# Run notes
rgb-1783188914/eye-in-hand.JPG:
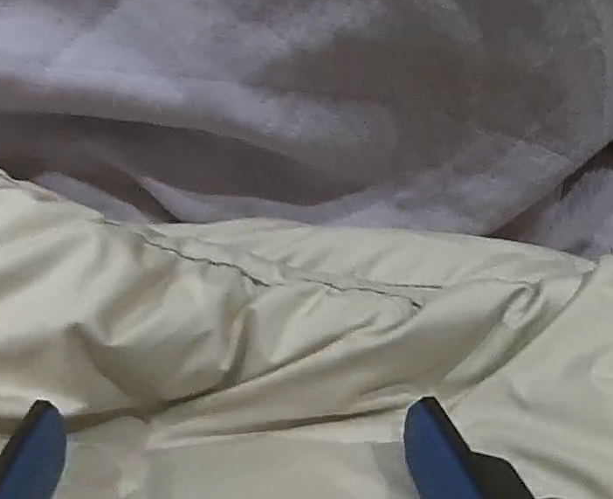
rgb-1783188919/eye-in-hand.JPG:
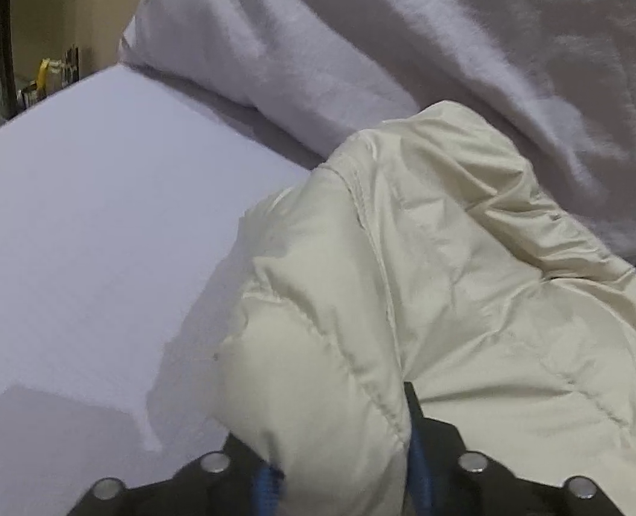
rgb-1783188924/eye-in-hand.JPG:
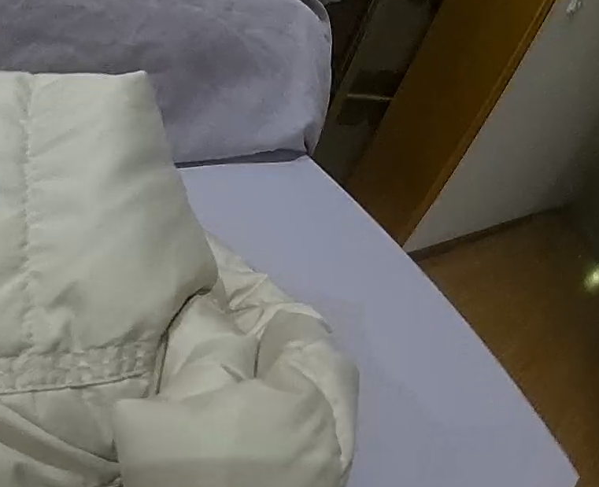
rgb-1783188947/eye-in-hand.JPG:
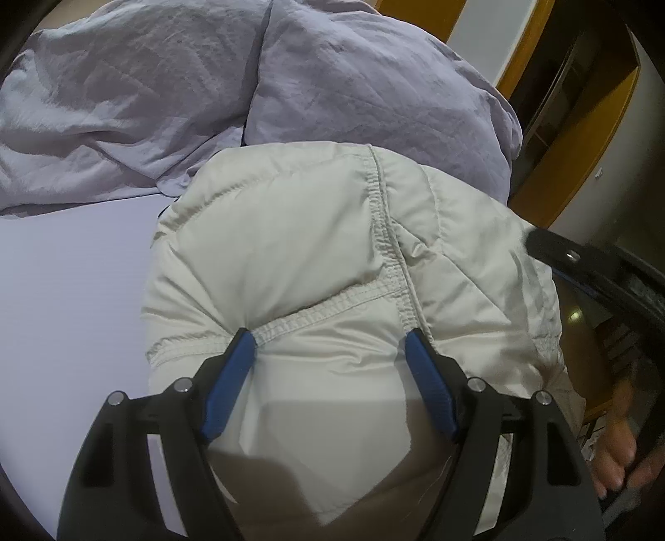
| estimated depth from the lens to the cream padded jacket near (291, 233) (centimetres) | 11.8 |
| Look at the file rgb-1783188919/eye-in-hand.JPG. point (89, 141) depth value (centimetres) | 24.5 |
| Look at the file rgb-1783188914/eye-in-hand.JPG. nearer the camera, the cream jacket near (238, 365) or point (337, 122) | cream jacket near (238, 365) |
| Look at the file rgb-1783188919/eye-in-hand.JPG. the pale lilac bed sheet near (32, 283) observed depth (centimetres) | 16.6 |
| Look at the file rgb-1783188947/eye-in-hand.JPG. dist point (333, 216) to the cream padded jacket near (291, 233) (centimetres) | 2.2 |
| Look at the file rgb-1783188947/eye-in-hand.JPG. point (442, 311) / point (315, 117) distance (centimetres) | 29.8 |
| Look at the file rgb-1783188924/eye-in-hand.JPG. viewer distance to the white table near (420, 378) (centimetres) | 37.2 |
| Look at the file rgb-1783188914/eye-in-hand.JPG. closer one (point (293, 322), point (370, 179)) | point (293, 322) |
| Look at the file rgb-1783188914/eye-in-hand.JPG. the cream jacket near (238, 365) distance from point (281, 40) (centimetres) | 9.1 |
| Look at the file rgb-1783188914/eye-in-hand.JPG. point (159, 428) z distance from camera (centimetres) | 12.8 |
